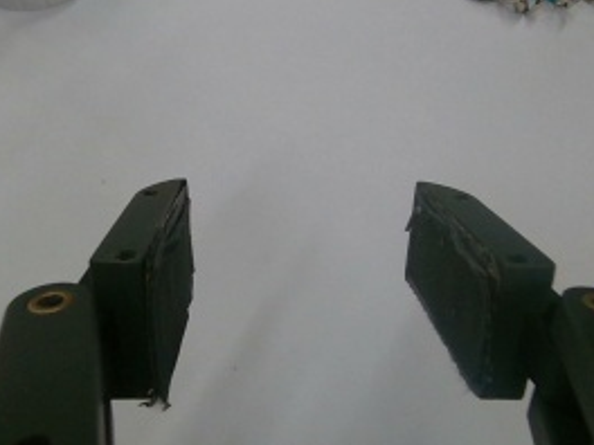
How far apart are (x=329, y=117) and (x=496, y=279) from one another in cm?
13.9

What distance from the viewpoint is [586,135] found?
0.724 feet

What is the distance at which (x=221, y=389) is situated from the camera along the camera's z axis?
0.163m

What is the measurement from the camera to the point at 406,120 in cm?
21.2

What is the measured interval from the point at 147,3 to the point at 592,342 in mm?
218

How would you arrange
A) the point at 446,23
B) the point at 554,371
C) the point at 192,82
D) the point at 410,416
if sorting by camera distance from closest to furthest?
the point at 554,371
the point at 410,416
the point at 192,82
the point at 446,23

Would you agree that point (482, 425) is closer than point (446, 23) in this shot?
Yes

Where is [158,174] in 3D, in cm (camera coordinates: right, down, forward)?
(-5.4, -1.9, 18.8)

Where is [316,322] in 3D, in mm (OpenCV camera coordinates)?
(7, 36, 176)

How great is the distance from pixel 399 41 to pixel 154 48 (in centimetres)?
11.1

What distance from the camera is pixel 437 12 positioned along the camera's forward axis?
236 millimetres

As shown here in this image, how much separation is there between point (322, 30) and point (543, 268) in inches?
6.91

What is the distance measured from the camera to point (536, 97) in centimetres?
22.5

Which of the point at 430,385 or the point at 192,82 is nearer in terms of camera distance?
the point at 430,385

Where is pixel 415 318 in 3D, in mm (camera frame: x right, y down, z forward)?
(43, 35, 181)

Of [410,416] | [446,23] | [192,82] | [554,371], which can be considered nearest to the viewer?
[554,371]

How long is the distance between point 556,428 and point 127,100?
0.606 feet

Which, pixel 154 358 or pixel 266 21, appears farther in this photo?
pixel 266 21

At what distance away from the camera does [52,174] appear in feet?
0.599

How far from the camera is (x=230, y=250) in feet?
0.594

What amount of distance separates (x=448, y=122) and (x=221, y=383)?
0.468 feet

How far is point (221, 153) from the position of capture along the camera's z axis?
19.5cm

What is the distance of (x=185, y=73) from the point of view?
0.207 m
